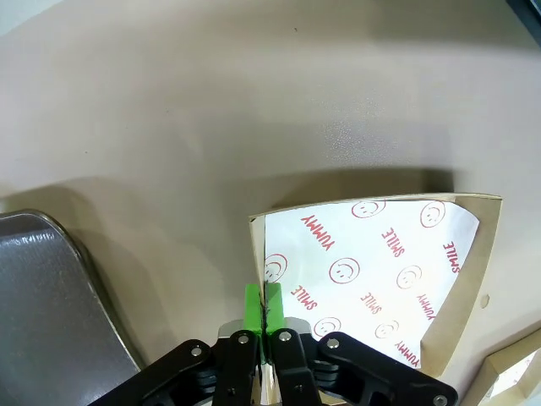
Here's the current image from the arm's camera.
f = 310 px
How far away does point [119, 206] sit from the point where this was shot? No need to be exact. 6 inches
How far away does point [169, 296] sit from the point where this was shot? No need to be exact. 7 inches
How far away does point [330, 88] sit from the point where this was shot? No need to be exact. 5 inches
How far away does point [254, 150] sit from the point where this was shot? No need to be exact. 6 inches
